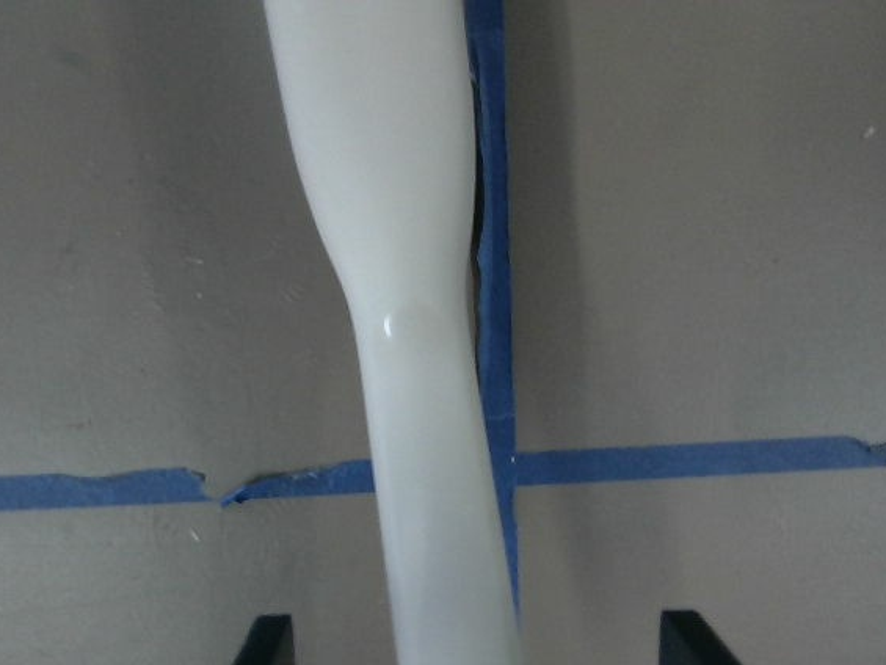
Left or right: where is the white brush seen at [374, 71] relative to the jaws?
It's left for the white brush seen at [374, 71].

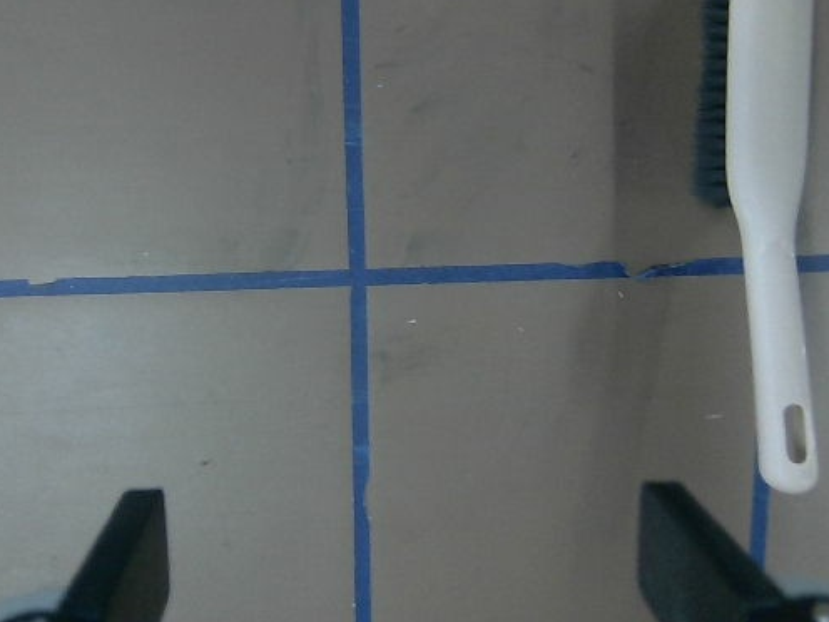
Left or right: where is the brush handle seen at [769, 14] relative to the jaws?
It's right for the brush handle seen at [769, 14].

